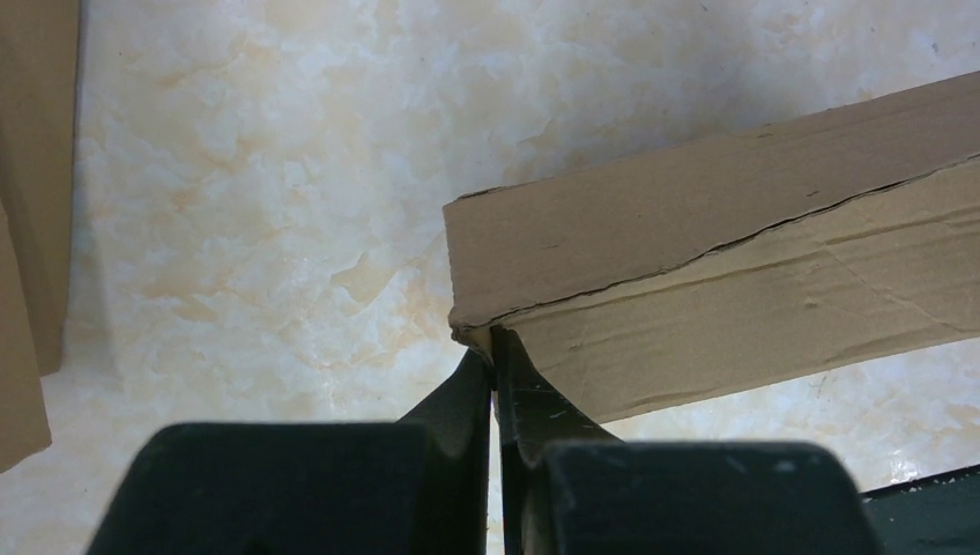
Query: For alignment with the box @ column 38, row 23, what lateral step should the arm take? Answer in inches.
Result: left by 10.0
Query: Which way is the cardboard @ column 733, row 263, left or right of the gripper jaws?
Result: right
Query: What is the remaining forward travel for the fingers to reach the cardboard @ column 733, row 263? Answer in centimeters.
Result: 2.3
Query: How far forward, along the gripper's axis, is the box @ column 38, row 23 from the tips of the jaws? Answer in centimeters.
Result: 20.1
